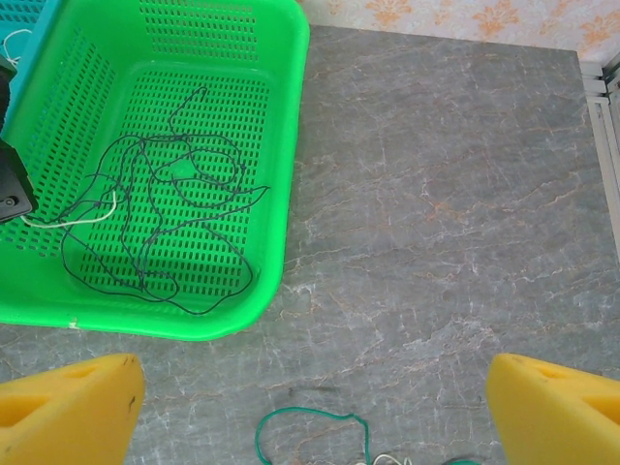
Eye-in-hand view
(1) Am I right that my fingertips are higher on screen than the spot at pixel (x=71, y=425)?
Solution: yes
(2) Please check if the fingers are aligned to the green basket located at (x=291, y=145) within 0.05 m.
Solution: yes
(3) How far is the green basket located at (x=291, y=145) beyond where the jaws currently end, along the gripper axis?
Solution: around 10.8 in
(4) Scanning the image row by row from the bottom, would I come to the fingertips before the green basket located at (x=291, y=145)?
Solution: yes
